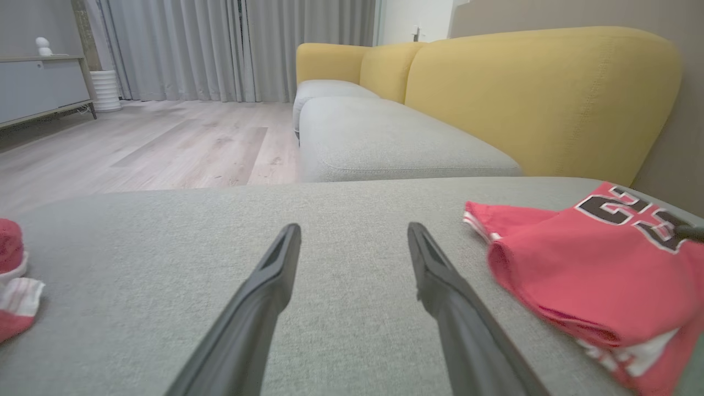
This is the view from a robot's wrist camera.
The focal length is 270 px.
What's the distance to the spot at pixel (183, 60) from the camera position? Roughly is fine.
Around 305 centimetres.
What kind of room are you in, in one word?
Lounge
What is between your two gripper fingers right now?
Nothing, they're open and empty
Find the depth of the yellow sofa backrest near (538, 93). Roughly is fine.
Around 70 centimetres.
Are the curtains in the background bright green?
No, the curtains are grey.
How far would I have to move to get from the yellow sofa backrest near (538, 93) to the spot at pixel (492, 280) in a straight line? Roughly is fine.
Around 70 centimetres.
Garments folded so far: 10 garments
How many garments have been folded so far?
10 garments
